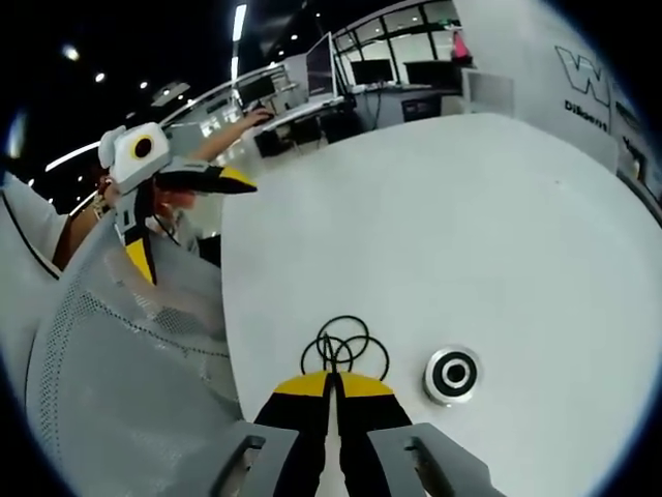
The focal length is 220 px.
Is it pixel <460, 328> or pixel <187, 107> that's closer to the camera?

pixel <460, 328>

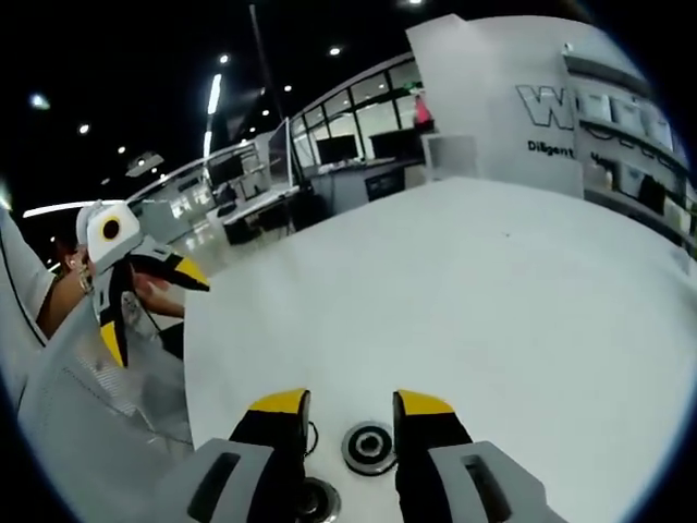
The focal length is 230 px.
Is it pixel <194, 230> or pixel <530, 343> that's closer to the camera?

pixel <530, 343>

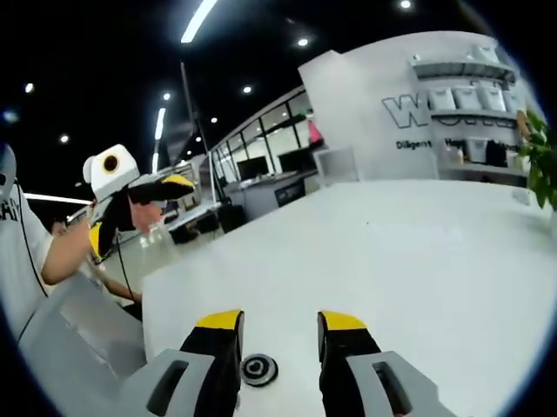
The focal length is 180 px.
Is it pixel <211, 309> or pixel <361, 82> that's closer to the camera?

pixel <211, 309>

